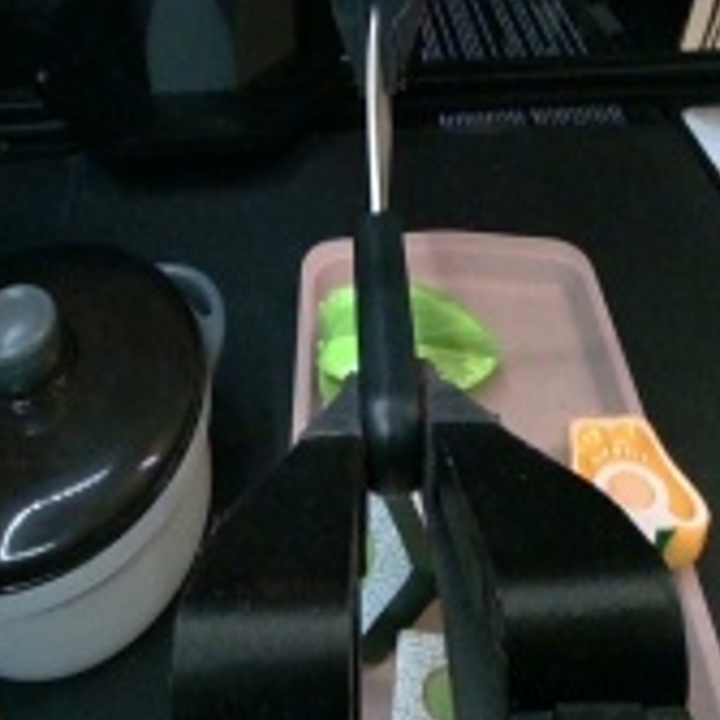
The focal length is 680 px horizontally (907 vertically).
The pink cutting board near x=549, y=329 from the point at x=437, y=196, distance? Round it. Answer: 10 cm
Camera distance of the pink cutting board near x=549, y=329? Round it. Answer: 34 cm
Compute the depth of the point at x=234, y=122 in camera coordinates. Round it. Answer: 40 cm
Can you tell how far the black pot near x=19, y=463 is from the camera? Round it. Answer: 21 cm
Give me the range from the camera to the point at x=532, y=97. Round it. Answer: 46 cm
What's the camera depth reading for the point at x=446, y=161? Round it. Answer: 42 cm
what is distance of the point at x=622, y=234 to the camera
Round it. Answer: 39 cm
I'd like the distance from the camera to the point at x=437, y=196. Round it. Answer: 40 cm
